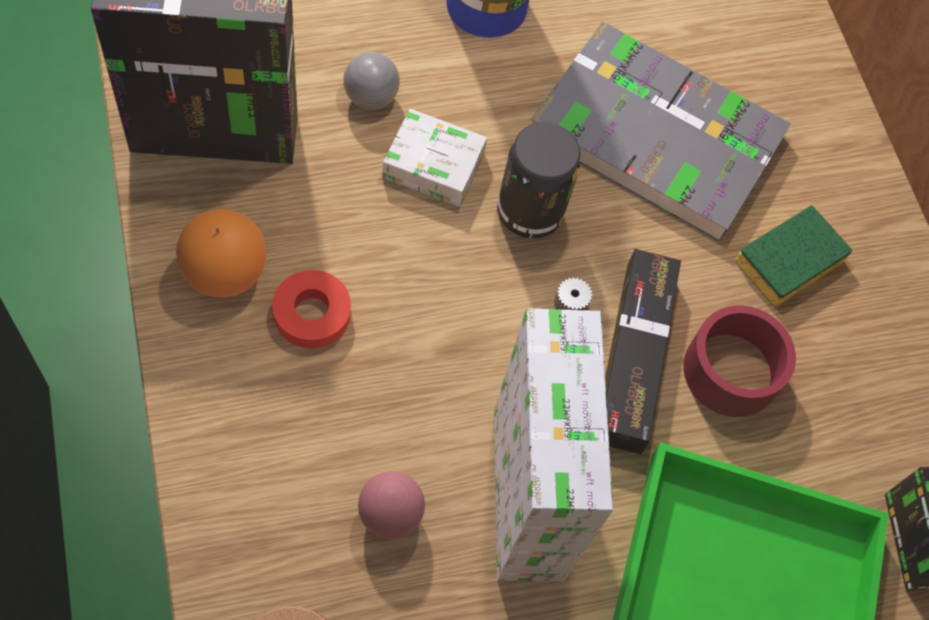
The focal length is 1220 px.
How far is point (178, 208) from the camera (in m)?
1.169
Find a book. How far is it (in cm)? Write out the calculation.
Location: (663, 129)
Opposite edges: (563, 74), (755, 182)
Size in the image = sqrt((755 - 563)^2 + (182 - 74)^2) = 220 px
True size: about 22.3 cm
Distance from the camera = focal length * true size / size in the image = 1220 * 22.3 / 220 = 123.7 cm
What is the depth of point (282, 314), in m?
1.110
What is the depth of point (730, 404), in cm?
110.4
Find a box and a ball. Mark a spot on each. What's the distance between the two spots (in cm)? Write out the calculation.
Box: pixel (434, 157), depth: about 118.8 cm
Ball: pixel (371, 80), depth: about 119.4 cm
Offset across the image: about 9.8 cm
Depth offset = 119.4 - 118.8 = 0.6 cm
Straight-line distance = sqrt(offset across the image^2 + depth offset^2) = sqrt(9.8^2 + 0.6^2) = 9.8 cm
